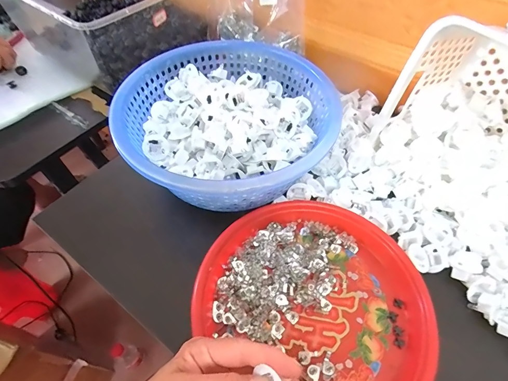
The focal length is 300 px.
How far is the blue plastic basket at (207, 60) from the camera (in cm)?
41.5
